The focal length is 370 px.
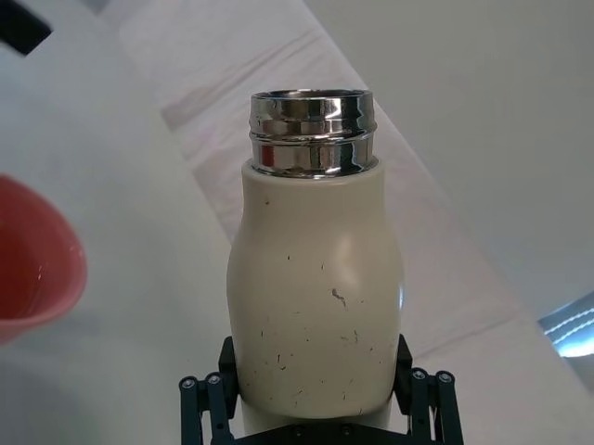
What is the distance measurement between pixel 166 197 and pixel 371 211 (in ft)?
1.266

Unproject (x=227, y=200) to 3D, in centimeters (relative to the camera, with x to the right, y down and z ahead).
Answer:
(-12.3, -4.7, 62.5)

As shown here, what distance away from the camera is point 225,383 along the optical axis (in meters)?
0.150

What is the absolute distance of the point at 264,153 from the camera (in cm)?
11.6

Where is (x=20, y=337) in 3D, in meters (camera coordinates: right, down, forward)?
(-0.154, 0.060, 0.199)

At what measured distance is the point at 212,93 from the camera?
2.142 feet

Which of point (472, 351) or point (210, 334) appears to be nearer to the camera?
point (210, 334)

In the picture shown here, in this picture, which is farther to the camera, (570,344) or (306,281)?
(570,344)

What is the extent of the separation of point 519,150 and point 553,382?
367 millimetres

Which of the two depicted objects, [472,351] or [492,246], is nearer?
[472,351]

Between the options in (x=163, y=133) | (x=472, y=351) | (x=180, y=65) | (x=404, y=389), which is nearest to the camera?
(x=404, y=389)

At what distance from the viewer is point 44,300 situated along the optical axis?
0.144 meters

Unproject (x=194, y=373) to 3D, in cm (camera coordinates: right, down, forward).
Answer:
(-9.0, 12.3, 30.8)

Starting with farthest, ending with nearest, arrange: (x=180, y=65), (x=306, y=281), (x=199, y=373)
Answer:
(x=180, y=65)
(x=199, y=373)
(x=306, y=281)

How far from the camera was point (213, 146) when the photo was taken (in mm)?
641

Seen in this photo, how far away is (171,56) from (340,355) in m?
0.713

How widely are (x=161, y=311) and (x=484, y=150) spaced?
1.881ft

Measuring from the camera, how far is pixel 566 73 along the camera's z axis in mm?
597

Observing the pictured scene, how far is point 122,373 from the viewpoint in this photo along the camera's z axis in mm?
243

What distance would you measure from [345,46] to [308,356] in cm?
63.1

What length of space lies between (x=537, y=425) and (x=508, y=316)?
14.2cm

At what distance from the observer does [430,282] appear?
52.2 cm

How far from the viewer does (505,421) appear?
483mm
